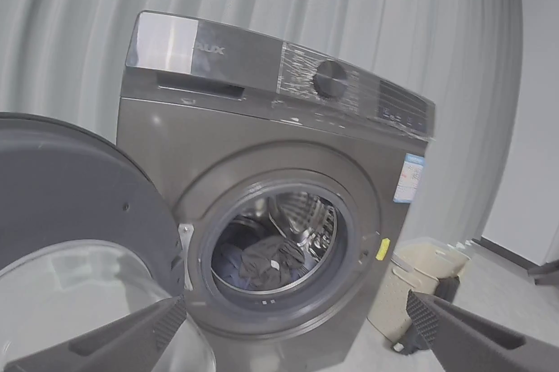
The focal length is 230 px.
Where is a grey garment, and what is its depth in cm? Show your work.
Location: (272, 261)
Endpoints: (241, 277), (301, 250)
Apparent size = √((301 − 241)² + (277 − 250)²) = 66 px
True size ≈ 18.3 cm
Distance from the camera = focal length × true size / apparent size = 230 × 18.3 / 66 = 63.8 cm
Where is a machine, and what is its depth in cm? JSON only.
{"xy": [272, 146], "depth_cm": 37.1}
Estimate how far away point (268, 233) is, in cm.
73.1
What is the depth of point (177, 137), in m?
0.31
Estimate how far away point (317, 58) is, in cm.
34.9
